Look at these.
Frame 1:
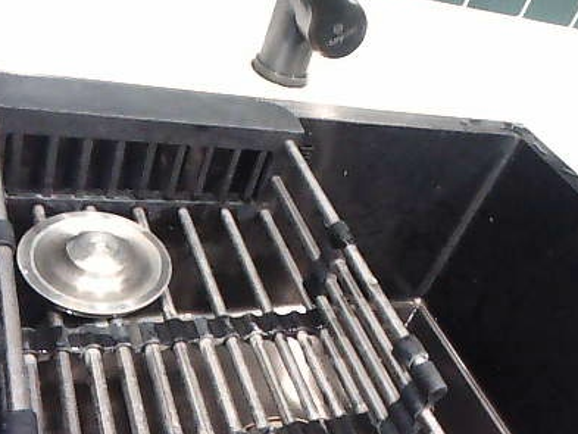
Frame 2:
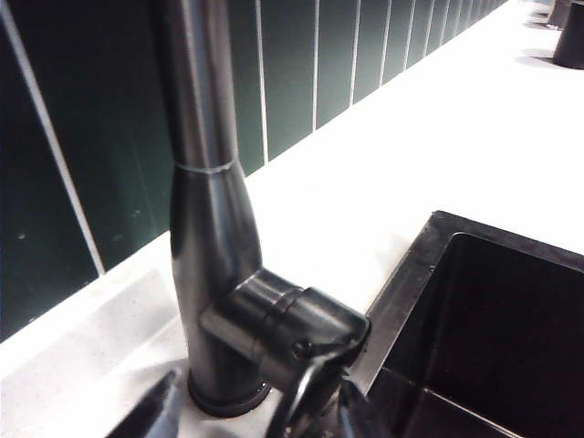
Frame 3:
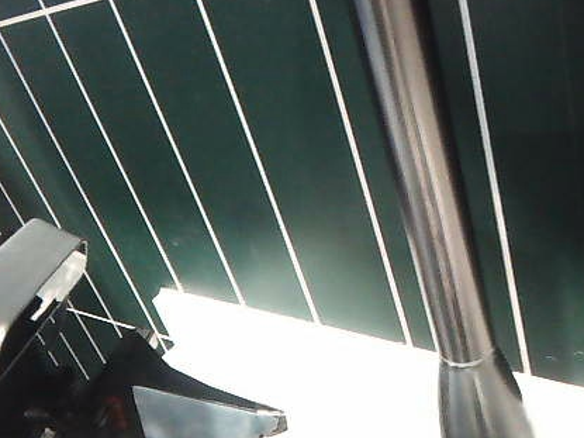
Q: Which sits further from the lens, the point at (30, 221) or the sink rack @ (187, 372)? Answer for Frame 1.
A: the point at (30, 221)
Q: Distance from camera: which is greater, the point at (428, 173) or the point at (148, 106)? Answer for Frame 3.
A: the point at (148, 106)
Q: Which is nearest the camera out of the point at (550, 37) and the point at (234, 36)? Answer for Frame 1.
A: the point at (234, 36)
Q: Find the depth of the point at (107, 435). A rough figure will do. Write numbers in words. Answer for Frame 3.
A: thirty centimetres
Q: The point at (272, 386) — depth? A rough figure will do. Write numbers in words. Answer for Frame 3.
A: forty-nine centimetres
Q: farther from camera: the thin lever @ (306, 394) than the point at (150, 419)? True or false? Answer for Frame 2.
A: true
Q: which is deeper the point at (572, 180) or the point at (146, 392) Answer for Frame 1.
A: the point at (572, 180)
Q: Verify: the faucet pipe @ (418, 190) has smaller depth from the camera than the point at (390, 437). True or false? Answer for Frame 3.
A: true
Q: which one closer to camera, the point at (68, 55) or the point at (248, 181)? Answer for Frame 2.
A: the point at (68, 55)
